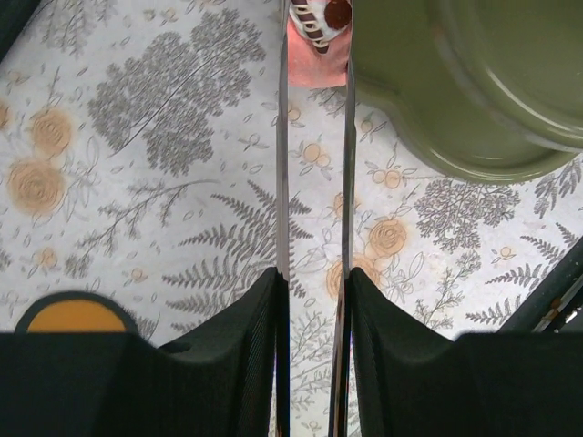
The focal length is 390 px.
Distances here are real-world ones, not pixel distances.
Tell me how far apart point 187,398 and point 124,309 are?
0.917ft

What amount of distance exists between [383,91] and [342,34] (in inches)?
4.14

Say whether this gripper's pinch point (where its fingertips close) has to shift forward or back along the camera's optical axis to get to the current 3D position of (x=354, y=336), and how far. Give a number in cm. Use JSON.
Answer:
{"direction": "back", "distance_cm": 4.5}

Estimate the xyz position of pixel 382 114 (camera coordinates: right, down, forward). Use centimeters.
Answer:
(6.4, -7.3, 27.2)

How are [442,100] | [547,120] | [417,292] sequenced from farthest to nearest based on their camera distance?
1. [417,292]
2. [442,100]
3. [547,120]

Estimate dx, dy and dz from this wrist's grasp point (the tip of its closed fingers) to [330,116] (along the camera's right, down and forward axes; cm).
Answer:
(1.8, -9.2, 12.6)

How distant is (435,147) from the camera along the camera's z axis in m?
0.263

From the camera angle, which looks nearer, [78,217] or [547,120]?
[547,120]

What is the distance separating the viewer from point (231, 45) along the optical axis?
272 mm

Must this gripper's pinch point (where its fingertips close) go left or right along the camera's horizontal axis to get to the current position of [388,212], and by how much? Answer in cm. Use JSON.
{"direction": "right", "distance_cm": 6.1}

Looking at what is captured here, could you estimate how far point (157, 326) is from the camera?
0.989 feet

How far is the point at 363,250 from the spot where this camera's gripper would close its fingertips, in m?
0.144

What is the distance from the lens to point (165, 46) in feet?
0.902

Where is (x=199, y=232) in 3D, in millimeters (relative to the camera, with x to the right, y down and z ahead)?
(-66, 10, 290)

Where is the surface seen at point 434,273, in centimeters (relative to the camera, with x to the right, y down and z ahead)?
(10.8, 4.1, 28.5)

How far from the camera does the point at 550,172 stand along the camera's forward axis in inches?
10.28

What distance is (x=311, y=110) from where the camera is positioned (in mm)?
275

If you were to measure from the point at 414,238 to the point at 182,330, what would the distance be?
0.187m

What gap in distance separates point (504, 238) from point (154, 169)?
260 mm

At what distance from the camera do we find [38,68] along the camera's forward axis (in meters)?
0.281

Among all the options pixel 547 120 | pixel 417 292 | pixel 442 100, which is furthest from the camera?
pixel 417 292

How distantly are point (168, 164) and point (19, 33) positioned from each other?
0.417 feet

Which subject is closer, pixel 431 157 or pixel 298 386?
pixel 431 157

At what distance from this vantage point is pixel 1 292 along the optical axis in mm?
304

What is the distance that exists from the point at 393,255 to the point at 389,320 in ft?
0.664

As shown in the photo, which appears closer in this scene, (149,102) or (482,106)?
(482,106)

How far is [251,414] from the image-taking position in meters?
0.073
